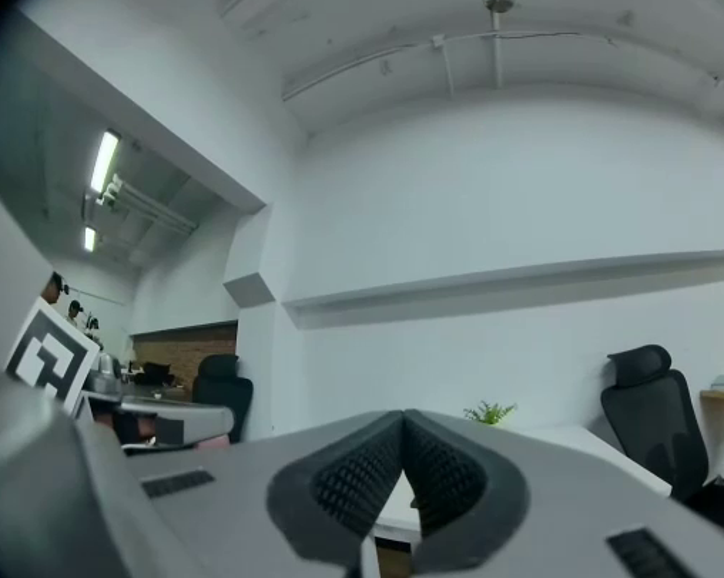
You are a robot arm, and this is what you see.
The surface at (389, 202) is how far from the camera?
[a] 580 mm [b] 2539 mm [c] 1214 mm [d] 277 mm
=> c
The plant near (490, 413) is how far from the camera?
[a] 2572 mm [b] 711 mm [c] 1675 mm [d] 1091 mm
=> b
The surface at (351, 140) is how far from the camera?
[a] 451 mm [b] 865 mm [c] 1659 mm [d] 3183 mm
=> c
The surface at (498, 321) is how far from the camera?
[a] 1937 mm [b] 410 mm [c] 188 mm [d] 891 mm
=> d
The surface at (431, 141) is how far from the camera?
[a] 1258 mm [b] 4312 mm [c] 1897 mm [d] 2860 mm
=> a
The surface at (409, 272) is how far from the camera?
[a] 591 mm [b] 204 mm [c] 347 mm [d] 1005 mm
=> d
